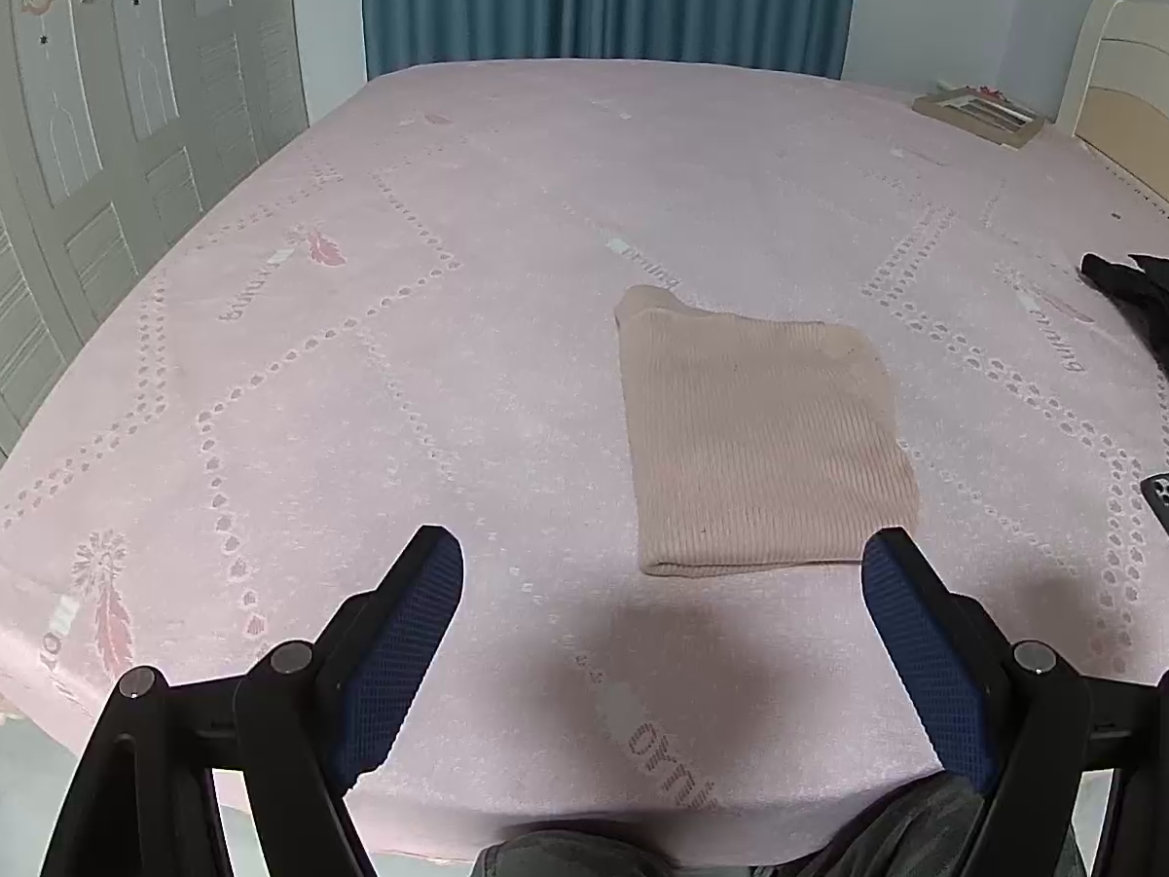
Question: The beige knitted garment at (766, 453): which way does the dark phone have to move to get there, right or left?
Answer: left

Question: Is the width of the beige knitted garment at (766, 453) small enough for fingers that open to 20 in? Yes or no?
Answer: yes

